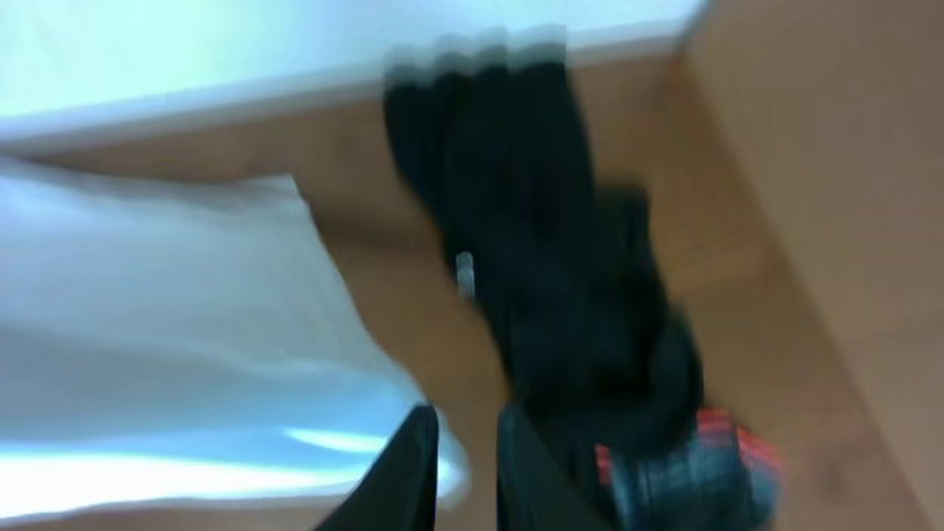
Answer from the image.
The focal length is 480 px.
fingertips to the white cloth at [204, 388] under 6.3 in?
A. Yes B. No
Answer: B. No
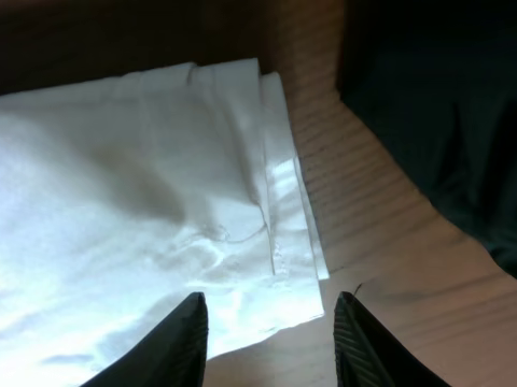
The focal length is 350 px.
fingertips to the white cloth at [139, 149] under 1.2 in?
A. No B. Yes
Answer: A. No
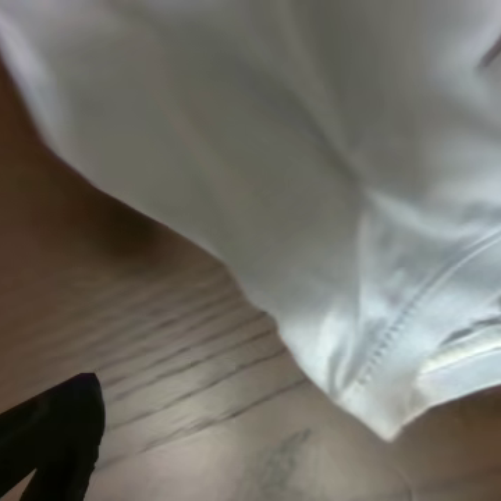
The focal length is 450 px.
fingertips to the white cloth at [415, 155] under 8 in?
A. Yes B. No
Answer: A. Yes
